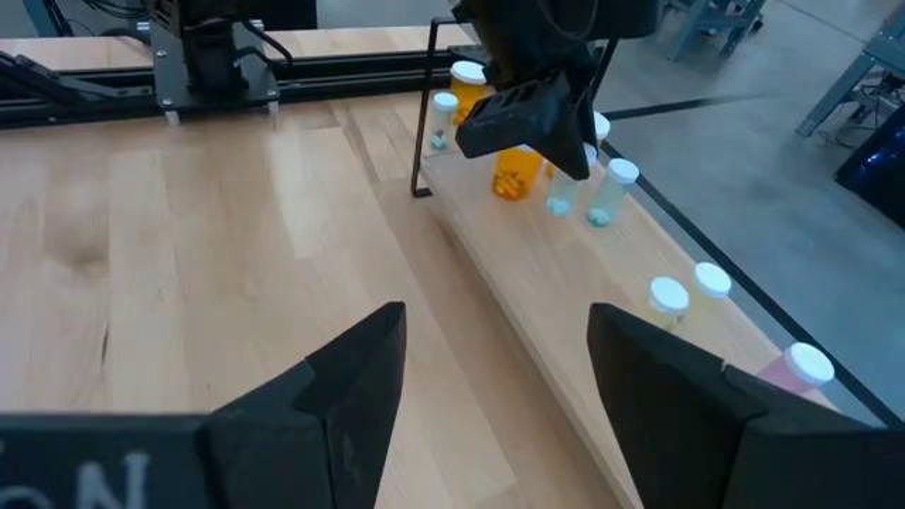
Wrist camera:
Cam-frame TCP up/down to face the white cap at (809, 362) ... Down.
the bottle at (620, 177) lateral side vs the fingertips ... Right.
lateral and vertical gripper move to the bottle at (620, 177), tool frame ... 0.132 m right, 0.026 m down.
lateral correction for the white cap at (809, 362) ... 0.215 m right.
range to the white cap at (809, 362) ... 0.285 m.
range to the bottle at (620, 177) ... 0.390 m.
